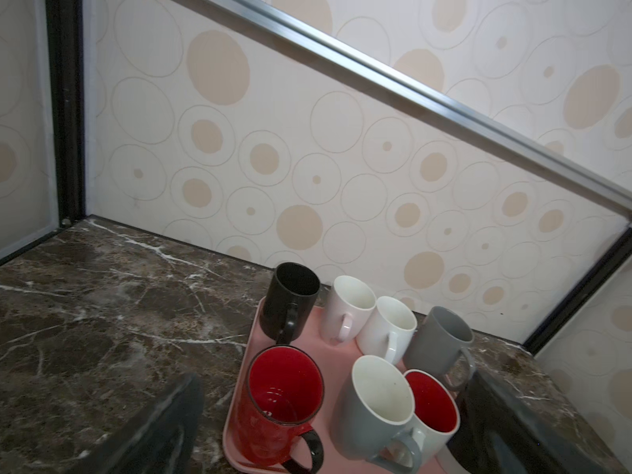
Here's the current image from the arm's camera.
> closest to cam between the point at column 592, row 390 and the red mug at column 281, row 394?
The red mug at column 281, row 394.
> Estimate the camera's range to the point at column 98, row 115.
Approximately 19.9 in.
> how far behind the point at column 527, row 445, depth-wise, is the point at column 413, row 203?
Approximately 20.7 in.
> Estimate, in the real 3D scene, the distance from the point at column 413, row 203 to the red mug at column 281, row 394.
Approximately 17.4 in.
> What distance separates the point at column 527, row 445 from the point at column 441, row 330?
Approximately 16.5 in.
> Looking at this photo, what's the depth of the point at column 170, row 382?
Approximately 13.5 in.
> the depth at the point at column 441, row 330?
Approximately 17.1 in.
> What is the depth value of the point at column 591, row 260?
Approximately 25.4 in.
